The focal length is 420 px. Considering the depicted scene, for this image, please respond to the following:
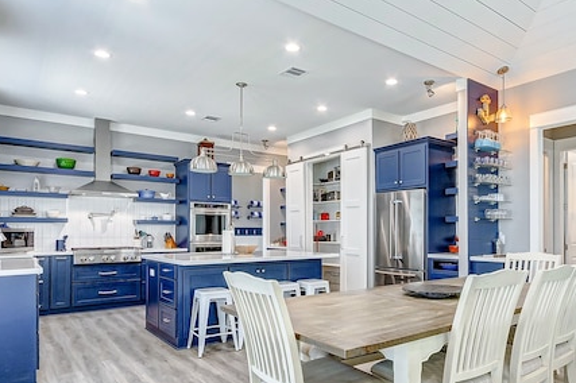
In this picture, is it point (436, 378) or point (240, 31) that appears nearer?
point (436, 378)

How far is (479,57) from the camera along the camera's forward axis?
4247 mm

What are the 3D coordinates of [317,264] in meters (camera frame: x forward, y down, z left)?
(4.88, 0.88, -0.36)

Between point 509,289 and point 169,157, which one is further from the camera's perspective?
point 169,157

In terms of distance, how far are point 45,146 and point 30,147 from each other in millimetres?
253

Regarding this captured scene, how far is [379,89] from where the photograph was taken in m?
5.18

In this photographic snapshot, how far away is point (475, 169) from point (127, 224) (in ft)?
17.9

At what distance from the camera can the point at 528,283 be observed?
312 cm

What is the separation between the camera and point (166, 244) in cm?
738

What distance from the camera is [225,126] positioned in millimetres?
7199

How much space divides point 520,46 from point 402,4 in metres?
1.70

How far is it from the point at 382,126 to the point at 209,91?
2.50 metres

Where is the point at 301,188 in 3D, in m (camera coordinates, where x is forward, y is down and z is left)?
(7.25, -0.05, -0.26)

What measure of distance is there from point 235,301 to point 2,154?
5.98 m

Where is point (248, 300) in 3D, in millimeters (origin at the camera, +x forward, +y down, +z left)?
(1790, 469, 162)

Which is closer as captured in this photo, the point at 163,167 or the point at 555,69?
the point at 555,69

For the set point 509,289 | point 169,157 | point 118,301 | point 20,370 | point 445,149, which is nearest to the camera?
point 509,289

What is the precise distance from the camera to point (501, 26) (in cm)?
385

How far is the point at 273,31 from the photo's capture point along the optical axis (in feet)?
12.5

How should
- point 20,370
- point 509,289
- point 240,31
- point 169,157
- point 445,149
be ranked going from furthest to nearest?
1. point 169,157
2. point 445,149
3. point 240,31
4. point 20,370
5. point 509,289

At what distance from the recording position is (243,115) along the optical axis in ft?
21.4

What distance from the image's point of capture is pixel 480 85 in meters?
4.78

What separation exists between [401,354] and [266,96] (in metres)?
4.45
